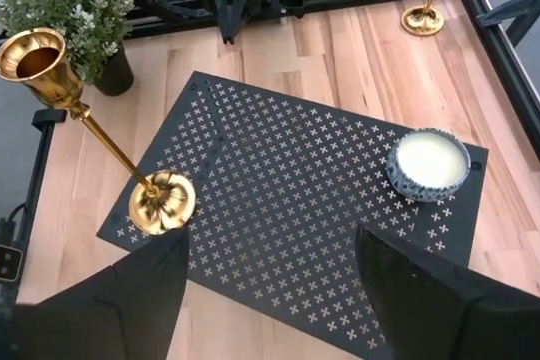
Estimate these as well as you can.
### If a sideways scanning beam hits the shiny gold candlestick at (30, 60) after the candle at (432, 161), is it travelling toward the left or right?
left

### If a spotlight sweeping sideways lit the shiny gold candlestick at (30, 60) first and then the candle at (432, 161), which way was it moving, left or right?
right

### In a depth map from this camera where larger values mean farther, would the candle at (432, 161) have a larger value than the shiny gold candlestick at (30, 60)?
yes

